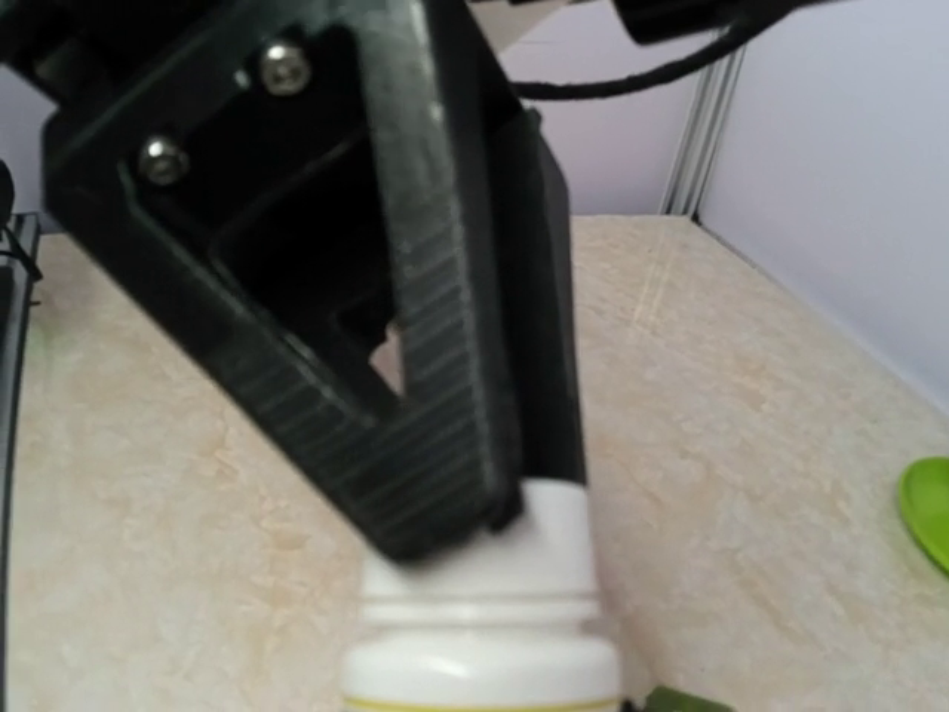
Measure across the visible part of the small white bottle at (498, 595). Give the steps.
Physical size ≈ 2.6 cm
Opposite edges: (364, 595), (598, 595)
Size in pixels = 598 - 364 = 234 px
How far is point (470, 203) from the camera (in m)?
0.084
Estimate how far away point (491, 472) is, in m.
0.074
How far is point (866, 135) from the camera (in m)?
0.689
